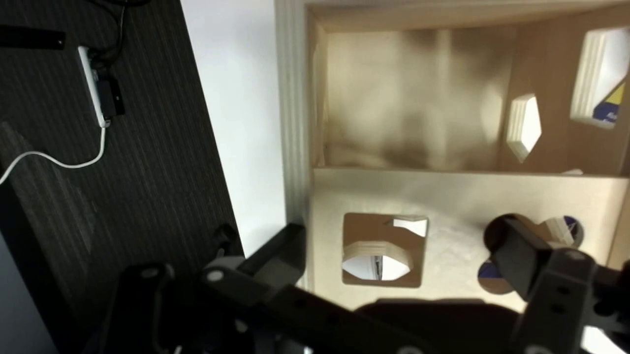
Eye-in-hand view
Q: Depth estimate for the lid at pixel (452, 206), please. Report lengths in cm.
A: 15.3
Q: What depth would a depth sensor at the camera report for the box wall at pixel (295, 123)? Report lengths in cm.
A: 14.7
Q: How much distance separates the camera from point (256, 255)? Report lengths in cm.
A: 11.6
